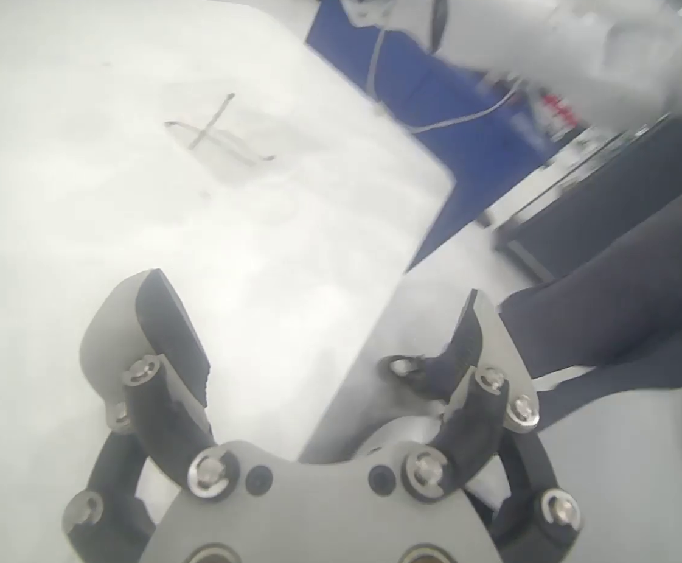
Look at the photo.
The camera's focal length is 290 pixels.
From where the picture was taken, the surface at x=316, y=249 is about 31.4 cm away.
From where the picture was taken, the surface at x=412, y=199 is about 48.5 cm away.
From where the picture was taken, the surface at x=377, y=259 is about 35.6 cm away.
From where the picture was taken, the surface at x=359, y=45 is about 65.0 cm away.
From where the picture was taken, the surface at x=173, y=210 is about 25.0 cm away.
